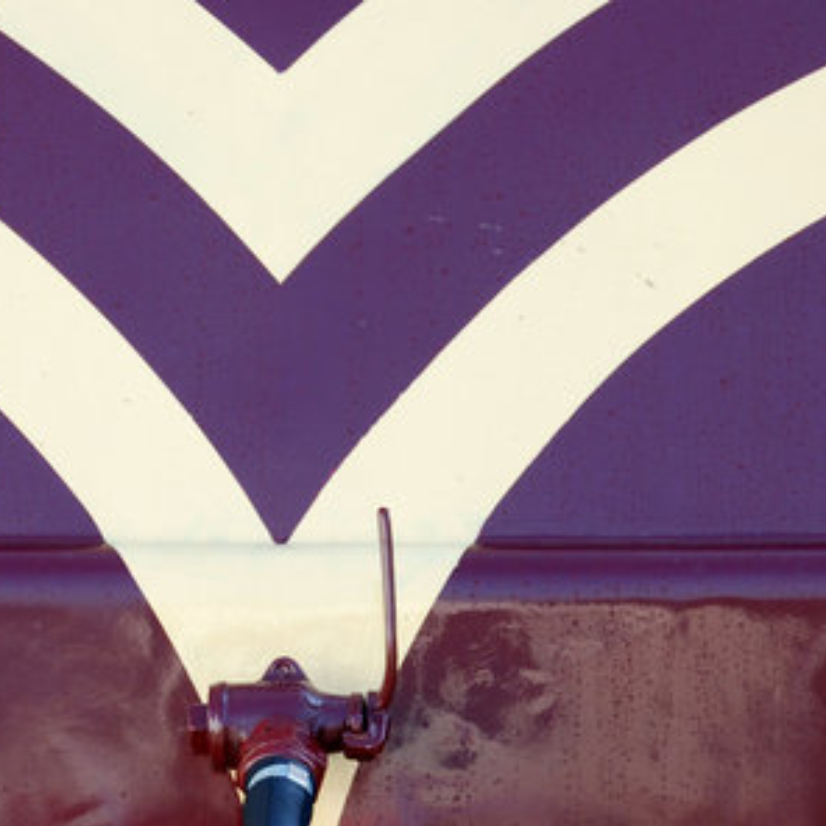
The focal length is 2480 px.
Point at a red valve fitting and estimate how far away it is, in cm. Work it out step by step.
Location: (299, 707)
Endpoints: (213, 763), (394, 646)
Size in the image = sqrt((394 - 213)^2 + (763 - 646)^2) = 216 px
Actual size: about 12.9 cm
Distance = focal length * actual size / size in the image = 2480 * 12.9 / 216 = 148.1 cm
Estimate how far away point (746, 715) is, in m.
1.56
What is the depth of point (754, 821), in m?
1.56
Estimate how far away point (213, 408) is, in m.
1.57
